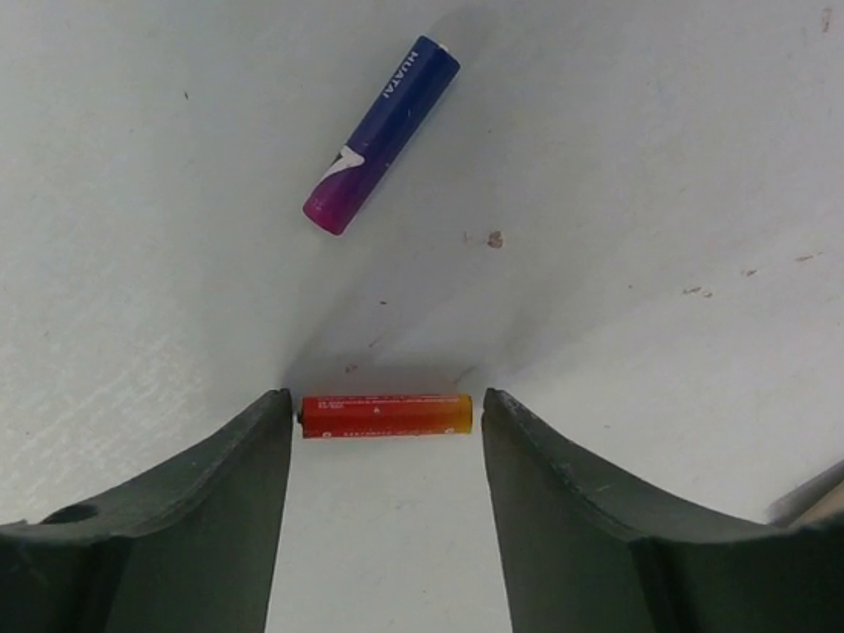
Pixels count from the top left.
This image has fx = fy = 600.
The true length of the red battery located at column 369, row 416, not its pixel size, is 4 cm.
The red battery located at column 369, row 416 has a width of 1 cm.
From the lens, the red battery located at column 369, row 416 is about 15 cm away.
The camera sees the dark blue battery located at column 425, row 72 at a depth of 12 cm.
